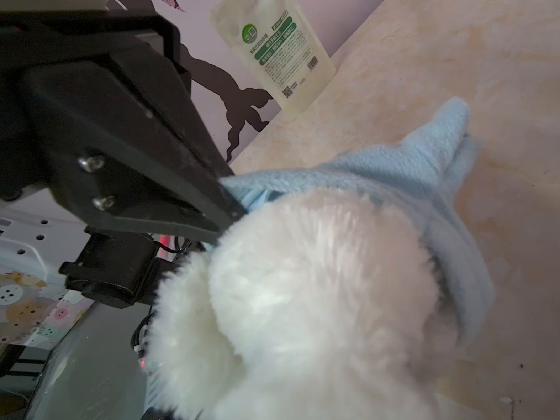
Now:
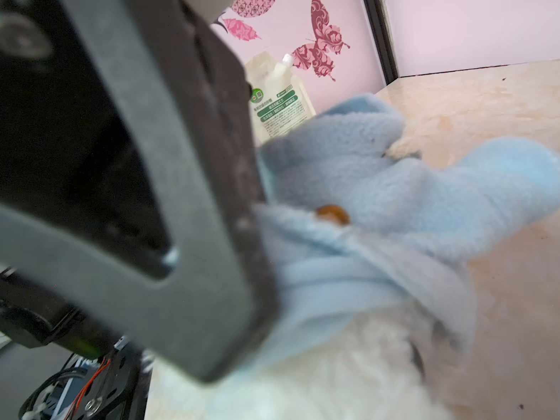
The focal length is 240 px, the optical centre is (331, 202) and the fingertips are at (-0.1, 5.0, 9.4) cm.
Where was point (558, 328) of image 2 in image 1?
out of view
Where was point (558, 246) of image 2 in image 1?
out of view
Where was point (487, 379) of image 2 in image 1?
[493, 340]
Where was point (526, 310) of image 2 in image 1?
[541, 280]
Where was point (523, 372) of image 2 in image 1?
[527, 337]
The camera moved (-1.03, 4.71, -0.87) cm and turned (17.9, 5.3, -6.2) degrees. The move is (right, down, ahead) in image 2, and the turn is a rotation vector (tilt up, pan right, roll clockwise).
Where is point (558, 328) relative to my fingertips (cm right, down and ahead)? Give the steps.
In image 1: out of view, so can't triangulate
Depth ≈ 14.9 cm
Right of the camera ≈ 14.1 cm
Down from the camera ≈ 7.3 cm
From the fingertips = (right, down, depth) - fingertips = (14.1, 7.3, 14.9) - (-0.1, 5.0, 9.4) = (14.2, 2.3, 5.5) cm
Between the fingers? no
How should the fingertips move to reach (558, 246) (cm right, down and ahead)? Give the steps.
In image 1: out of view, so can't triangulate
Depth ≈ 18.3 cm
Right of the camera ≈ 17.3 cm
Down from the camera ≈ 3.2 cm
From the fingertips = (right, down, depth) - fingertips = (17.3, 3.2, 18.3) - (-0.1, 5.0, 9.4) = (17.4, -1.8, 8.9) cm
Between the fingers? no
